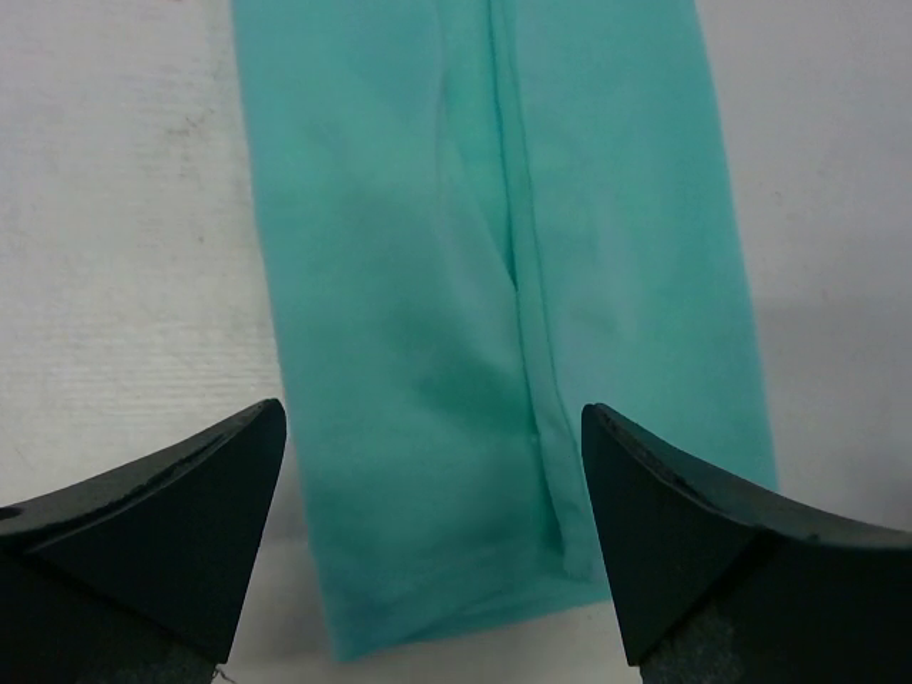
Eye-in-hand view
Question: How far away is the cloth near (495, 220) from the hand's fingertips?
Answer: 4.6 inches

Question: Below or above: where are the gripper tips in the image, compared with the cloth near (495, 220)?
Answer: below

